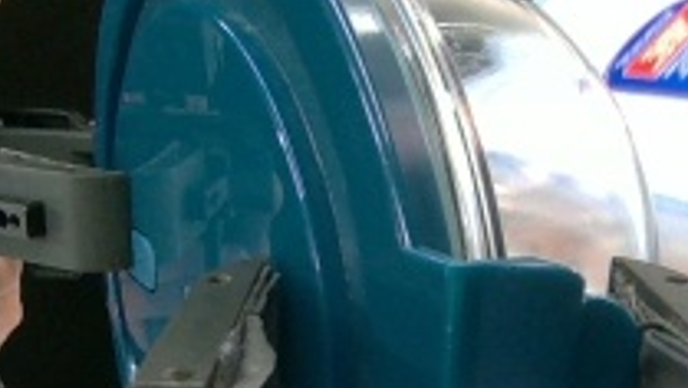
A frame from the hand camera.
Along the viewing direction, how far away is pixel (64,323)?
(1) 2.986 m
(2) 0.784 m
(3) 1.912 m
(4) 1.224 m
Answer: (4) 1.224 m
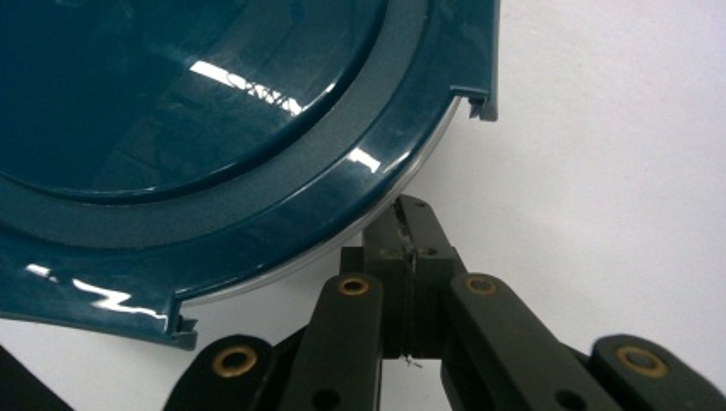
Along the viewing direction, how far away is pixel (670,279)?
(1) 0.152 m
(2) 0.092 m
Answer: (1) 0.152 m
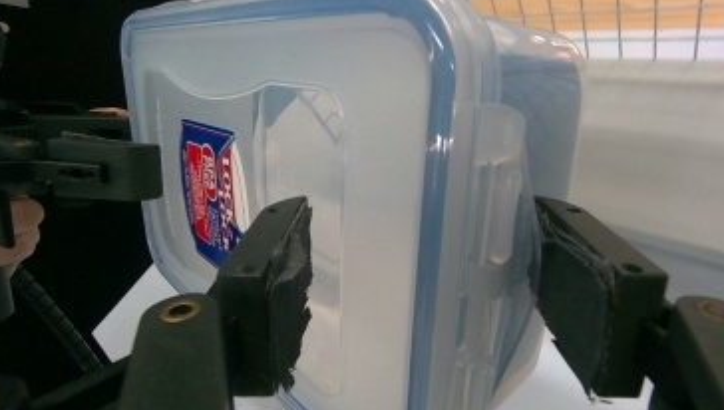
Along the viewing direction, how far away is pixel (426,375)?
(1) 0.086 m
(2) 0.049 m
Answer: (1) 0.086 m
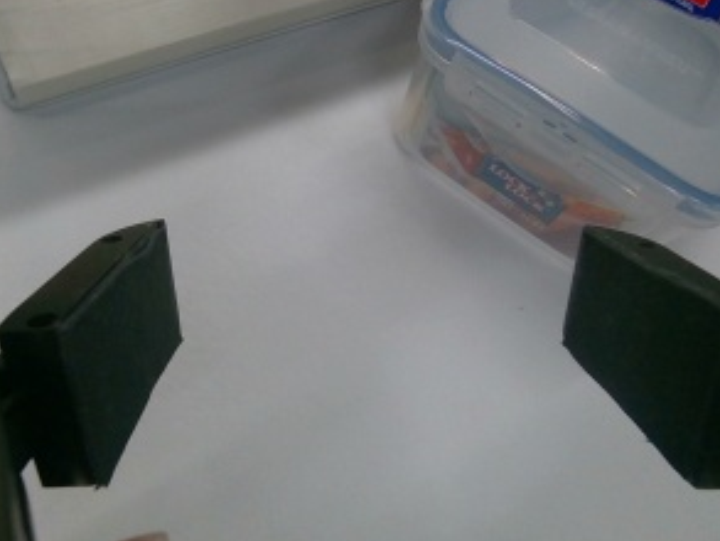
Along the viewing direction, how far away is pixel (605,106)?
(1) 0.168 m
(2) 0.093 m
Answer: (1) 0.168 m
